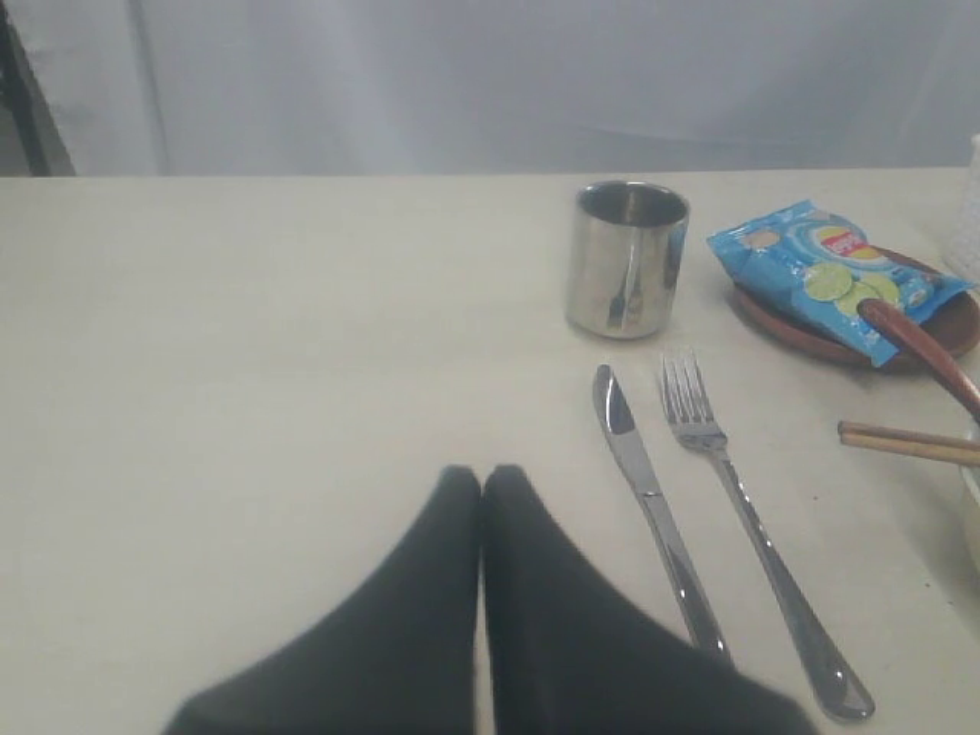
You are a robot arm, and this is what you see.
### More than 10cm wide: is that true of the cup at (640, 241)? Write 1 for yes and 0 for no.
0

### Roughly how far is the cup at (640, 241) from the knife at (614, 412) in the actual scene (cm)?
Somewhere around 9.6cm.

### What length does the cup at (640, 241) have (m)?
Approximately 0.097m.

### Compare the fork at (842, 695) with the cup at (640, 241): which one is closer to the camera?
The fork, it seems.

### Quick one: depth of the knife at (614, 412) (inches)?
Depth: 15.9in.

